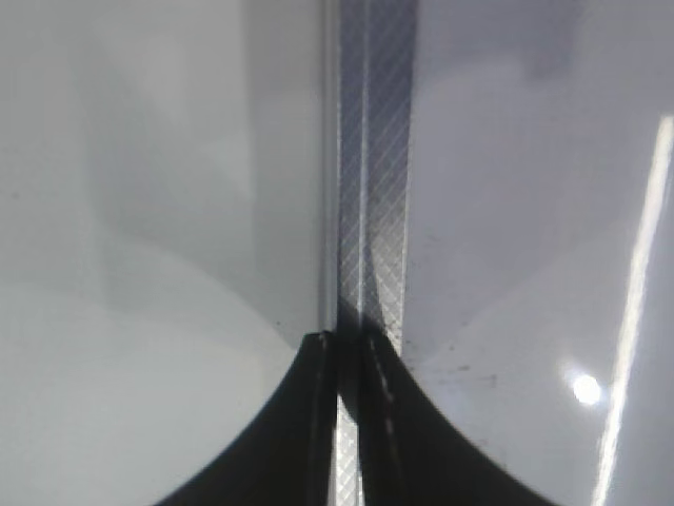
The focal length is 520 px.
How far away does the frame strip near (374, 158) sit from the point where this was shot in millimeters? 126mm
Tell me the distance from the viewpoint to point (156, 425). Answer in millimeters. 138mm
distance camera point (651, 485)
Answer in millimeters. 173mm
Measure the straight-line distance from point (493, 205) to the frame strip near (374, 158). Answer in millimeters. 35mm
Estimate the real-world distance between point (527, 86) and point (183, 335). Answer in millimeters. 105mm
